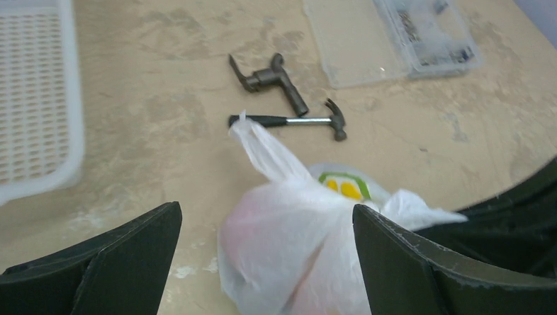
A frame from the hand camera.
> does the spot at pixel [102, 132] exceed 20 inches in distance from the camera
no
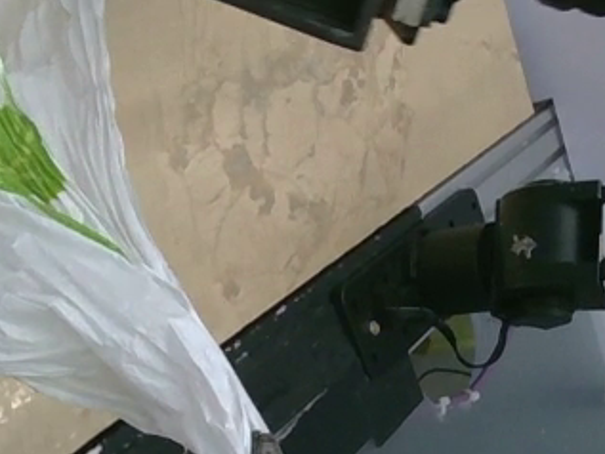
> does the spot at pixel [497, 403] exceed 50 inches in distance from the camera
no
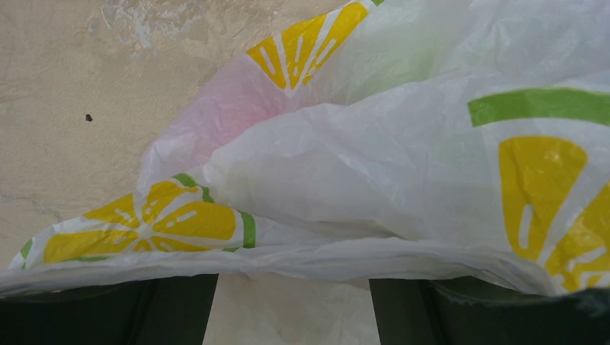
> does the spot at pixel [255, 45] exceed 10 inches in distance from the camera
no
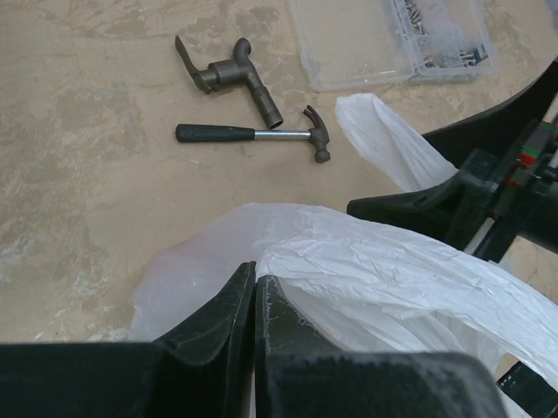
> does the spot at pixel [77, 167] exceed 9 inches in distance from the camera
yes
